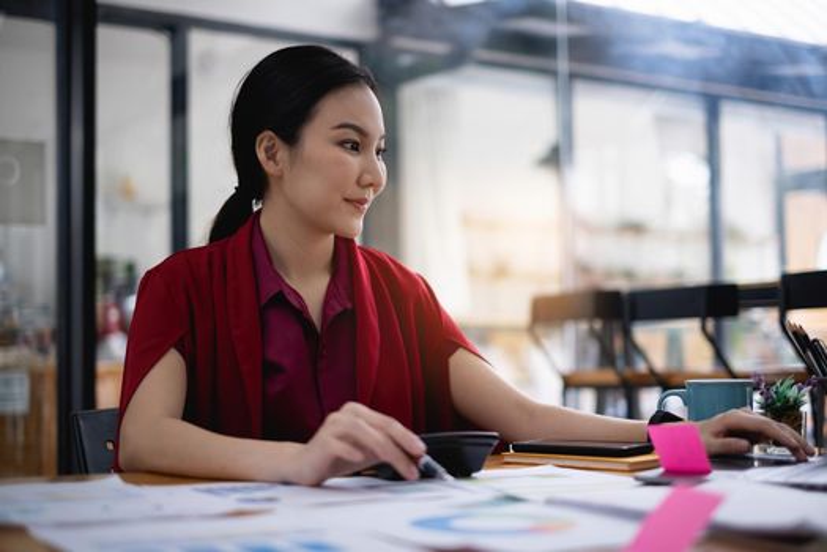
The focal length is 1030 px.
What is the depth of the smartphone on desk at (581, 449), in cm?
123.8
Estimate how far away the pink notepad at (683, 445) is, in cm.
108.4
